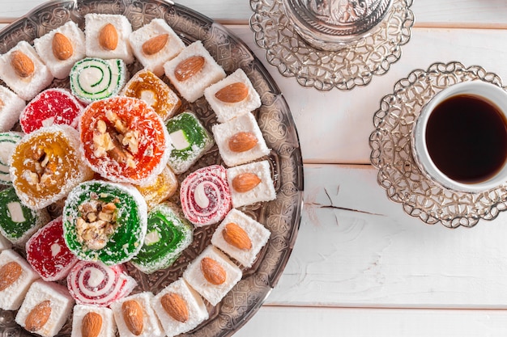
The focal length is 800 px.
Please check if the cube of lokum near (193, 71)'s width goes beyond 1 centimeter. Format: JSON Answer: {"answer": true}
How wide does the hand have to open to take the red coconut covered candy near (124, 140)? (in cm) A rough figure will do. Format: JSON Answer: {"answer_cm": 6}
the depth at the cube of lokum near (193, 71)? (in cm) A rough figure will do. Format: JSON Answer: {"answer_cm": 54}
teleop here, will the whole almond near (232, 93) fit between the pads at 3 centimeters open? Format: JSON Answer: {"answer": true}
Estimate the physical length of the whole almond near (232, 93) from the picture. (in cm) A rough figure will do. Format: JSON Answer: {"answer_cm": 2}
What is the direct line distance between the red coconut covered candy near (124, 140) and the cube of lokum near (193, 71)? (in cm) A rough figure will do. Format: JSON Answer: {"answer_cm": 7}
